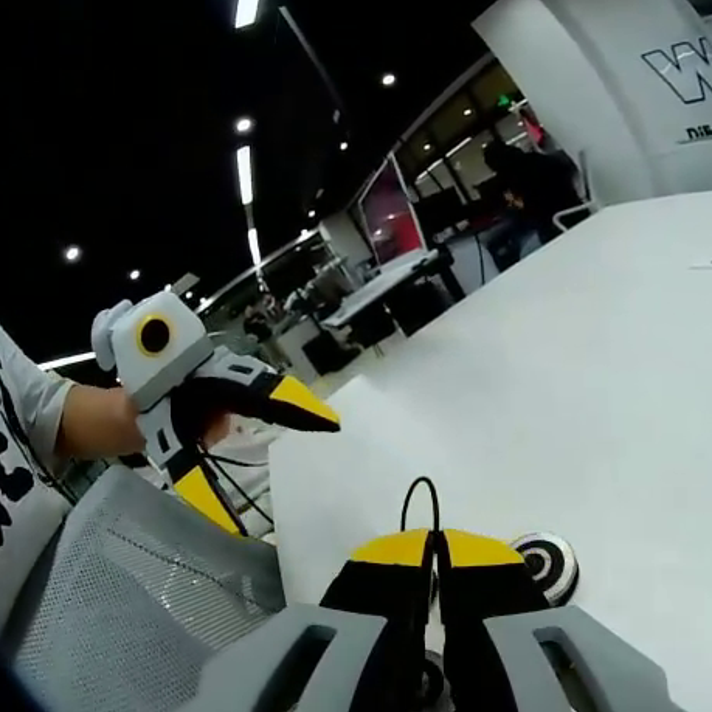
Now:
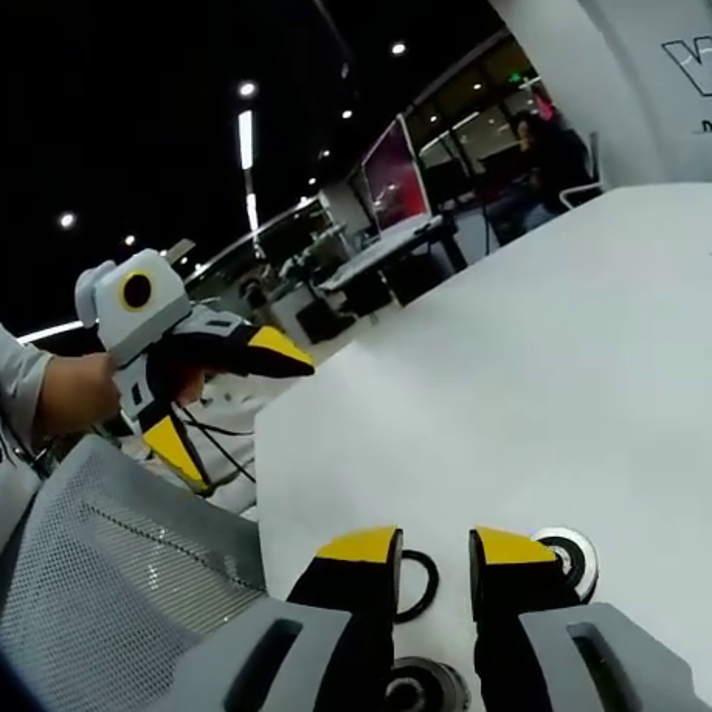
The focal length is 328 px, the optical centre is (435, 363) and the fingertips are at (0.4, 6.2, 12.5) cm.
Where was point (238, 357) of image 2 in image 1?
[261, 407]
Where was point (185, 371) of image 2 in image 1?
[209, 416]
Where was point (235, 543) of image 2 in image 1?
[253, 567]
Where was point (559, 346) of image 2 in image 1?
[549, 369]
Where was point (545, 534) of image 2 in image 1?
[528, 539]
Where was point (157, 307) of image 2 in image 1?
[176, 352]
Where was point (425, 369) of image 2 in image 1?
[429, 398]
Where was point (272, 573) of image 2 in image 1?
[293, 591]
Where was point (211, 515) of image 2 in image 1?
[232, 540]
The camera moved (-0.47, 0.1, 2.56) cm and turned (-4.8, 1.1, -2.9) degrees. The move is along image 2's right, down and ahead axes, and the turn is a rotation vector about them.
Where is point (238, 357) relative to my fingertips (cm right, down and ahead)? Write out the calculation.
In image 1: (261, 407)
Lens distortion: too large to triangulate
Estimated depth ≈ 18.3 cm
Right of the camera ≈ -12.6 cm
Down from the camera ≈ -0.4 cm
Offset = (right, down, depth) − fingertips = (-12.6, -0.4, 18.3) − (0.4, 6.2, 12.5) = (-13.0, -6.6, 5.8) cm
Between the fingers? no
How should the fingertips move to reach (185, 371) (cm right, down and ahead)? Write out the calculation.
In image 1: (209, 416)
Lens distortion: too large to triangulate
Estimated depth ≈ 20.3 cm
Right of the camera ≈ -19.6 cm
Down from the camera ≈ 0.6 cm
Offset = (right, down, depth) − fingertips = (-19.6, 0.6, 20.3) − (0.4, 6.2, 12.5) = (-20.0, -5.6, 7.8) cm
Between the fingers? no
